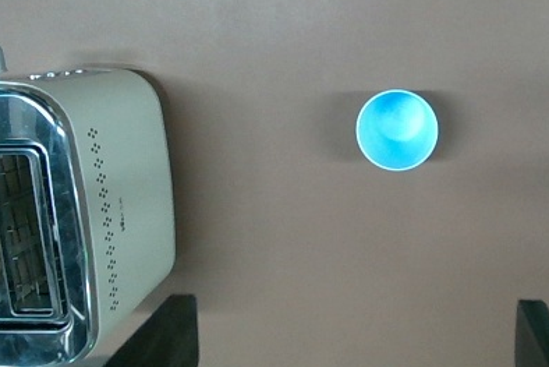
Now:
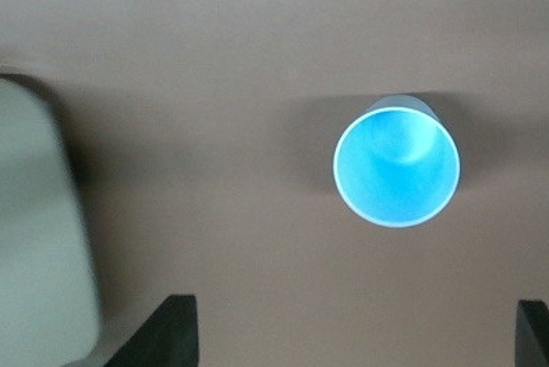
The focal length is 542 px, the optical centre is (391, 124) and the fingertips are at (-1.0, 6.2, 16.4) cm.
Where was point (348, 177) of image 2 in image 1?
[365, 136]
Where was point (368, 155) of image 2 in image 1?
[377, 128]
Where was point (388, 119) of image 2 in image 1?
[392, 98]
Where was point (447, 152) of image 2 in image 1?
[430, 123]
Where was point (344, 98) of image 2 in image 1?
[362, 93]
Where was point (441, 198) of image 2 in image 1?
[424, 148]
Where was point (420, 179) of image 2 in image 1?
[411, 143]
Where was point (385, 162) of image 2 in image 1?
[388, 134]
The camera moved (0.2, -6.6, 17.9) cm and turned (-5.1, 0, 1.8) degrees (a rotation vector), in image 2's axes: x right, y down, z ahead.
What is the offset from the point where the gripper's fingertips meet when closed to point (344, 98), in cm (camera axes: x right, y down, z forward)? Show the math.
In image 1: (362, 93)
Lens distortion: small
Corrected for the turn = (362, 93) rotated by (5.1, 0, -1.8) degrees = (360, 45)
Disparity in y = 45 − 98 = -53 px
Pixels from centre = 45 − 124 = -79 px
Depth = (focal length × move down − pixels from centre × move ahead) ÷ disparity = (542 × (-6.6) − (-79) × 17.9) ÷ (-53) = (-3577.2 − (-1414.1)) ÷ (-53) = -2163.1 ÷ (-53) = 40.8 cm
Right of the camera = (x − centre x) × depth ÷ focal length = (344 − 391) × 40.8 ÷ 542 = -3.5 cm
Down from the camera = (y − centre y) × depth ÷ focal length = (98 − 124) × 40.8 ÷ 542 = -2.0 cm
Offset = (right, down, depth) − fingertips = (-3.5, -2.0, 40.8) − (-1.0, 6.2, 16.4) = (-2.5, -8.2, 24.4) cm
Would closing now pinch that exact spot? no
